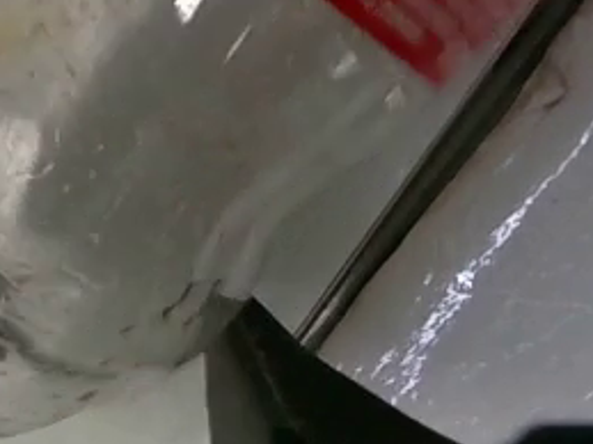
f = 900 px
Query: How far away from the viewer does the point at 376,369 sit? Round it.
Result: Approximately 16 centimeters.
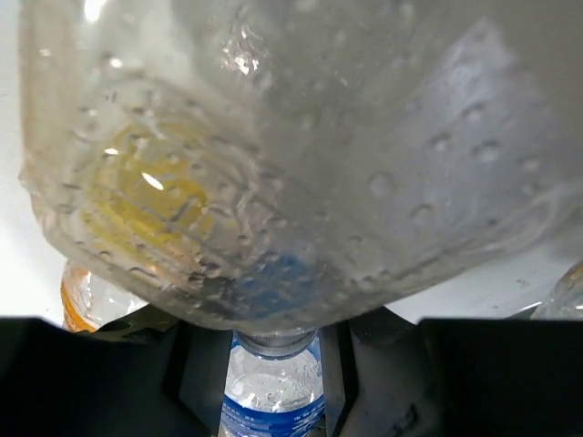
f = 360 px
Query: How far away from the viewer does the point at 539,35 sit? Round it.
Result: Approximately 7 centimeters.
